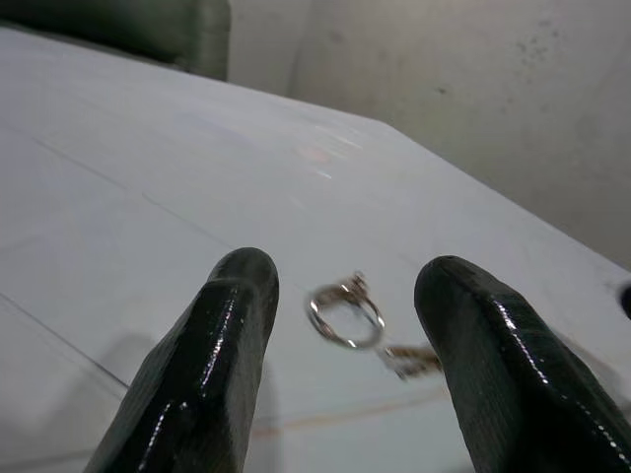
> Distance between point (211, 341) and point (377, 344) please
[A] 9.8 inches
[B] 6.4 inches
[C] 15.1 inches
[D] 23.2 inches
B
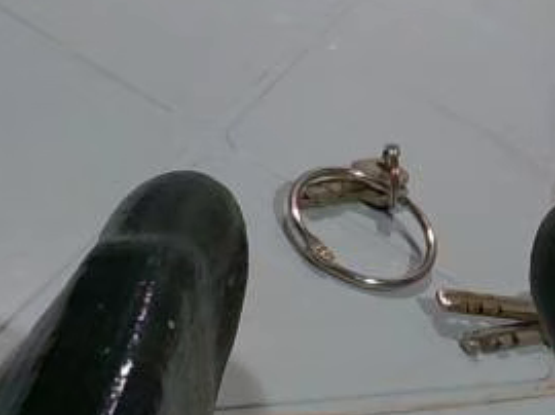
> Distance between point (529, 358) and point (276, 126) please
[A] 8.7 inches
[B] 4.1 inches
B
